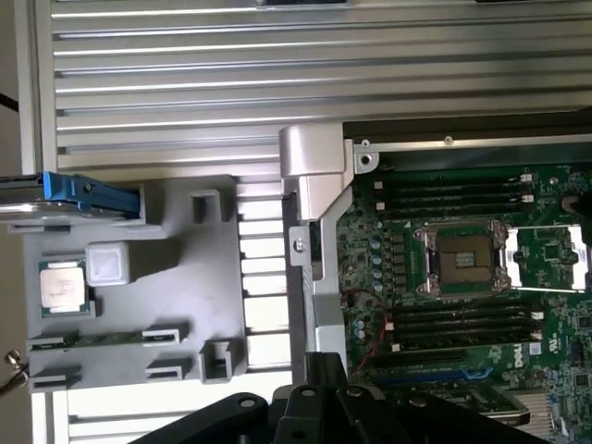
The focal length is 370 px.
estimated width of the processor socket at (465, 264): 8 centimeters
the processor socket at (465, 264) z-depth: 37 centimeters
